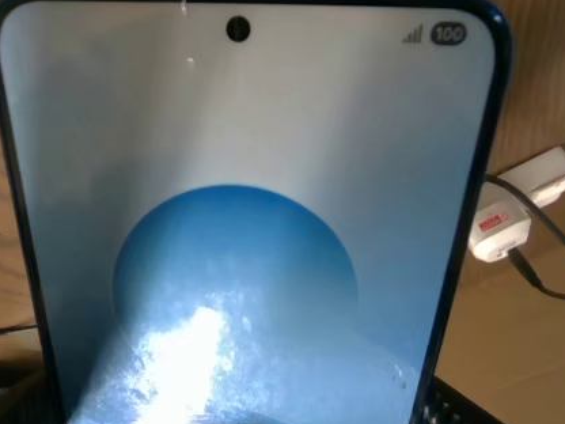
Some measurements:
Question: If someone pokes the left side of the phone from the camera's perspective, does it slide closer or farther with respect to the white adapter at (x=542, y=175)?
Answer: Closer.

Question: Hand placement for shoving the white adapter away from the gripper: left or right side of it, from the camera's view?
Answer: Left.

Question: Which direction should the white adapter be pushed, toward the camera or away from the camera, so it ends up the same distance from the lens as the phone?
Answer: Toward the camera.

